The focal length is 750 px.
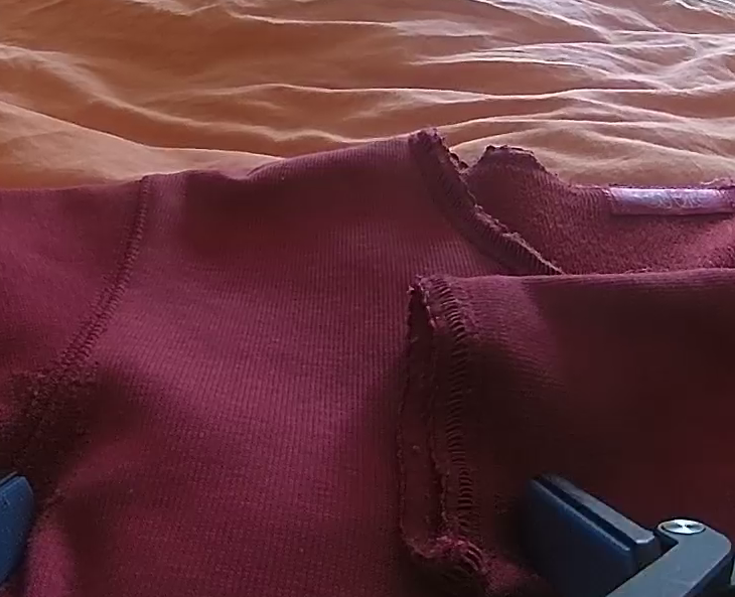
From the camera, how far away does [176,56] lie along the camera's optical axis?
368 mm

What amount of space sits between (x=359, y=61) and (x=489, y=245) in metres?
0.177

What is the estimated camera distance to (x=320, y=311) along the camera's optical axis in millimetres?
189

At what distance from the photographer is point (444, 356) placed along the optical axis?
15.7 centimetres

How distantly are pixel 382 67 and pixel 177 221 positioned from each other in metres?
0.176

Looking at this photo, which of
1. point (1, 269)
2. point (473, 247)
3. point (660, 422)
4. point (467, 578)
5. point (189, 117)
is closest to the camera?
point (467, 578)

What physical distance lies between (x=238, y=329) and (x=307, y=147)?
0.462 feet

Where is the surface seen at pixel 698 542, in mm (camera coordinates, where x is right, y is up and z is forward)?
(47, -33, 95)

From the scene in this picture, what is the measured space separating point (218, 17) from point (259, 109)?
0.094 meters

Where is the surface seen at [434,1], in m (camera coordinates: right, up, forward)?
(0.042, 0.172, 0.416)

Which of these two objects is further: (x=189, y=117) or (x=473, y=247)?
(x=189, y=117)

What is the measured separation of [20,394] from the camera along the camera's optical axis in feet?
0.489

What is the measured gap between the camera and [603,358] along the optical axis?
0.155 metres

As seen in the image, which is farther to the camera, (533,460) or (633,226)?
(633,226)

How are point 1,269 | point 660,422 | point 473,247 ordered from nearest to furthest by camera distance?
point 660,422 → point 1,269 → point 473,247

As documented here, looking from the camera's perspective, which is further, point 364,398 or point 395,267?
point 395,267

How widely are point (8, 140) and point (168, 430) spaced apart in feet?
0.642

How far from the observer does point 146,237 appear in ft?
0.705

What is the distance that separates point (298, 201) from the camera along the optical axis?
0.235 m

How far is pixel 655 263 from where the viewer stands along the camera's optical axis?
209 millimetres

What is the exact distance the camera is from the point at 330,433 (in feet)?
0.502

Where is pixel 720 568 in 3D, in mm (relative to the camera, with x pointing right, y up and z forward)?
(47, -35, 87)

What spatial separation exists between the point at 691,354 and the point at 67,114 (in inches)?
11.28
